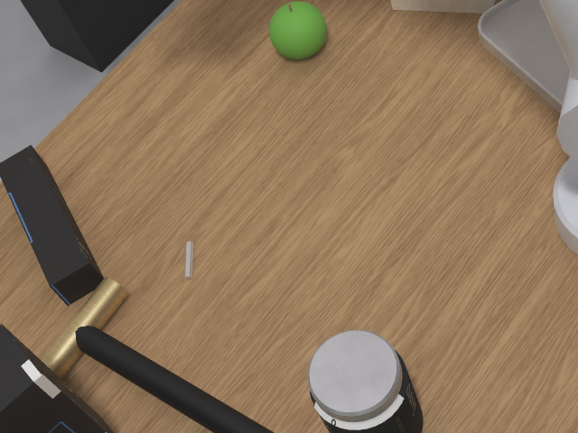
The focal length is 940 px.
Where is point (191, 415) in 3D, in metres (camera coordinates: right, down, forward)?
(-0.080, 0.162, 0.770)

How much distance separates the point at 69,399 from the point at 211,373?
157mm

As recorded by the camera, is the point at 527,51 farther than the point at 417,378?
Yes

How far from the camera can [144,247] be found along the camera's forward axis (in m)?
0.905

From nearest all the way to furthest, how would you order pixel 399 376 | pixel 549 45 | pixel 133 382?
1. pixel 399 376
2. pixel 133 382
3. pixel 549 45

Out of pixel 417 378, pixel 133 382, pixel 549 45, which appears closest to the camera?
pixel 417 378

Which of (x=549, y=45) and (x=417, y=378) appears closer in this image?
(x=417, y=378)

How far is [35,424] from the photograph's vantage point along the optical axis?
672mm

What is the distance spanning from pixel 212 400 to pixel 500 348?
0.236 metres

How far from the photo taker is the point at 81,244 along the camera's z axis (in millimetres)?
882

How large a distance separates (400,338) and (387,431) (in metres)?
0.124

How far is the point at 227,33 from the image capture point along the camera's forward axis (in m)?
1.045

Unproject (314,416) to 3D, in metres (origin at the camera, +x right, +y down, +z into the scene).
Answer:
(0.021, 0.162, 0.763)

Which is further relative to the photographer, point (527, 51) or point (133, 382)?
point (527, 51)

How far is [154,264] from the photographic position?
891mm

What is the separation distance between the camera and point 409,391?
67.5cm

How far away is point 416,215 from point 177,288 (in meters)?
0.228

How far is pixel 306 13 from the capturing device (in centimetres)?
95.4

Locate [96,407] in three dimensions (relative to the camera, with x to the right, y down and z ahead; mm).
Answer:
(-167, 166, 820)

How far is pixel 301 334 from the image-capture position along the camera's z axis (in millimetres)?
808

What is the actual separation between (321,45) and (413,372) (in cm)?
37.4

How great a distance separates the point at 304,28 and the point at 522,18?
217mm

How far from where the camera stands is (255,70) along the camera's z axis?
1.001m
